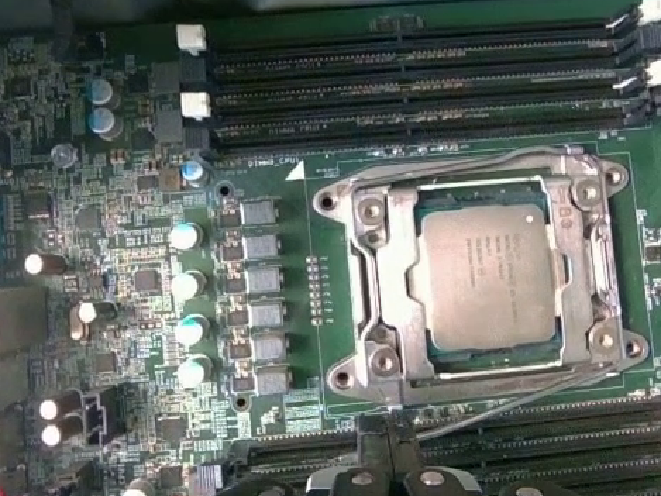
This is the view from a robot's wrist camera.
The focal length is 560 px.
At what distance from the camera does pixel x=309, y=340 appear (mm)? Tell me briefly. It's roughly 175 millimetres from the lens.
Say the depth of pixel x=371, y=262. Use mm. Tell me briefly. About 171 millimetres from the camera.
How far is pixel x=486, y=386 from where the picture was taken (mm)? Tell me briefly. I'd say 174 millimetres.
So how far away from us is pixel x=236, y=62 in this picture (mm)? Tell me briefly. Its depth is about 175 millimetres.
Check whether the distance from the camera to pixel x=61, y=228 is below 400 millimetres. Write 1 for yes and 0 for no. 1
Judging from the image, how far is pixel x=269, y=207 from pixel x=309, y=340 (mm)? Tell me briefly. ~43 millimetres
